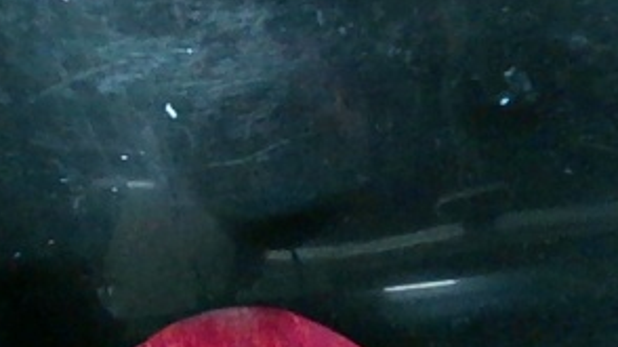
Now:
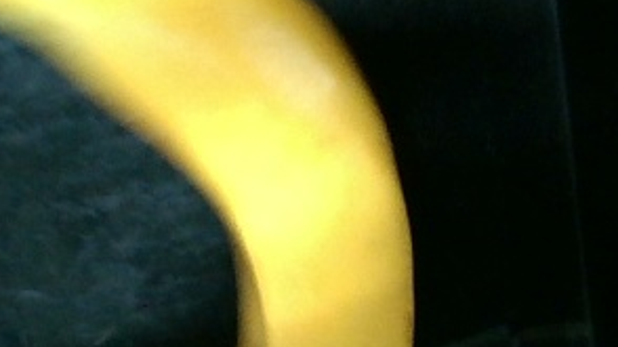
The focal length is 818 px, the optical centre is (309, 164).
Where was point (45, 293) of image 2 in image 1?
[592, 37]
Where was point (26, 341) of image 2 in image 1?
[559, 85]
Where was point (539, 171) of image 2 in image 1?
out of view
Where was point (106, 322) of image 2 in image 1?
out of view
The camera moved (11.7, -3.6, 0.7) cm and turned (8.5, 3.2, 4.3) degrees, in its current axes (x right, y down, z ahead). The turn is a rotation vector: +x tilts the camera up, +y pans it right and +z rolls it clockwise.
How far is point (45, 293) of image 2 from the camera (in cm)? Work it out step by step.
Same point in image 1: (592, 37)
Lens distortion: small
Without the rotation = (592, 37) rotated by (-8.5, -3.2, -4.3) degrees = (533, 142)
Shift in x = 533 − 45 = 488 px
Pixels from centre = 533 − 309 = 224 px
Depth = (focal length × move right − pixels from centre × move ahead) ÷ shift = (818 × 11.7 − 224 × 0.7) ÷ 488 = (9570.6 − 156.8) ÷ 488 = 9413.8 ÷ 488 = 19.3 cm
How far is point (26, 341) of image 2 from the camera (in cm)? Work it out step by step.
Same point in image 1: (559, 85)
Lens distortion: small
Without the rotation = (559, 85) rotated by (-8.5, -3.2, -4.3) degrees = (507, 190)
Shift in x = 507 − 26 = 481 px
Pixels from centre = 507 − 309 = 198 px
Depth = (focal length × move right − pixels from centre × move ahead) ÷ shift = (818 × 11.7 − 198 × 0.7) ÷ 481 = (9570.6 − 138.6) ÷ 481 = 9432 ÷ 481 = 19.6 cm
